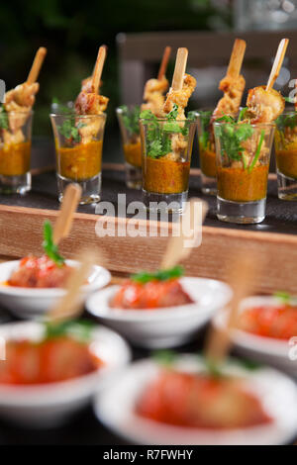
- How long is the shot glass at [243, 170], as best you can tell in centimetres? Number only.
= 7.2
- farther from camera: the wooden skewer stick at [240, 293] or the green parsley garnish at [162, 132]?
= green parsley garnish
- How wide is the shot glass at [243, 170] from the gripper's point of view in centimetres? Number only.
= 3.7
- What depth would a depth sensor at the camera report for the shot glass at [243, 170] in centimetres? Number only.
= 64.8
